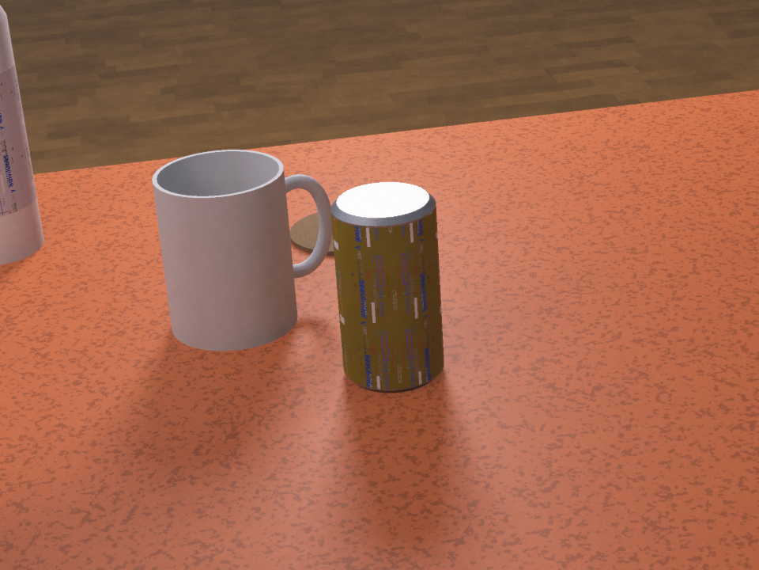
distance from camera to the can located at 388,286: 97.8 centimetres
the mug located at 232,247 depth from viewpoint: 105.1 centimetres
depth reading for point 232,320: 107.3 centimetres
